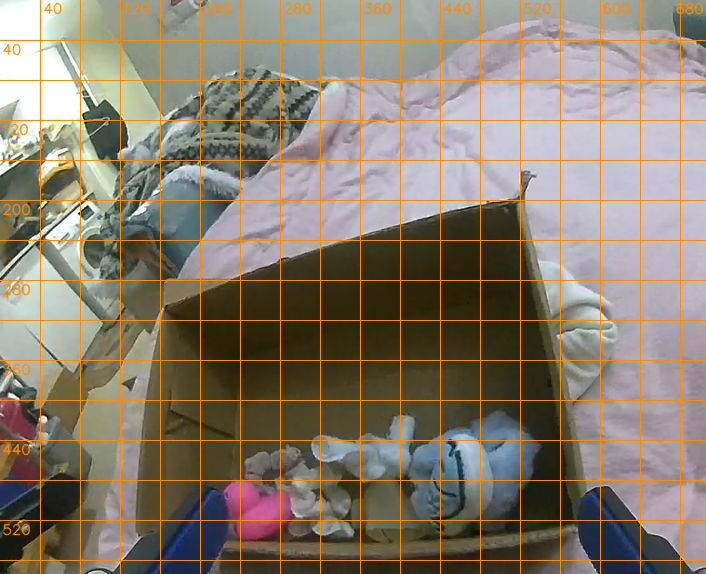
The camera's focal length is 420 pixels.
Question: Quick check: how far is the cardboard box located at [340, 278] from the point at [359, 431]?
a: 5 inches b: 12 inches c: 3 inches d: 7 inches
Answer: a

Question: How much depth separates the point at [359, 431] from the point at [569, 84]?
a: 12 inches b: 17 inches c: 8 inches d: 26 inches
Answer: d

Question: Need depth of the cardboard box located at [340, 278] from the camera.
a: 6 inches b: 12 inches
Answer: b

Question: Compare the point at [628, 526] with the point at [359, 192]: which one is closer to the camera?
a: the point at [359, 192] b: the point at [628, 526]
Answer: b

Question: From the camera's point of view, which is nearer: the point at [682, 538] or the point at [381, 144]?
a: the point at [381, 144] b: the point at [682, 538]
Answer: b

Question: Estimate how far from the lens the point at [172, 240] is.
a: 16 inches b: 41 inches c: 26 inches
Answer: c

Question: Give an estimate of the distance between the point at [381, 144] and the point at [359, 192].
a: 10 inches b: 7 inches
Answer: a

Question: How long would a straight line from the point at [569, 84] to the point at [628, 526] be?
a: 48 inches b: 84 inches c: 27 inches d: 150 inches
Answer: a

